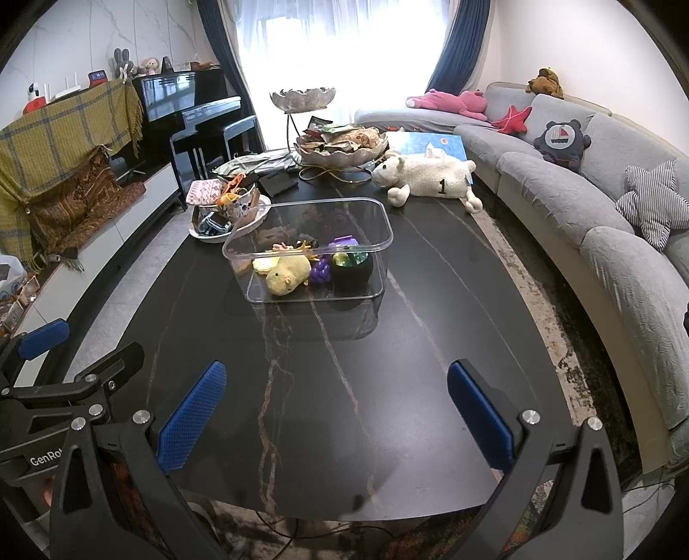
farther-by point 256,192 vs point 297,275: 7.1 inches
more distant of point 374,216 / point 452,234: point 452,234
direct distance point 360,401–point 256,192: 19.6 inches
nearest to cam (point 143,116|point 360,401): point 360,401
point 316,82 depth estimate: 84.5 inches
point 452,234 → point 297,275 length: 13.2 inches
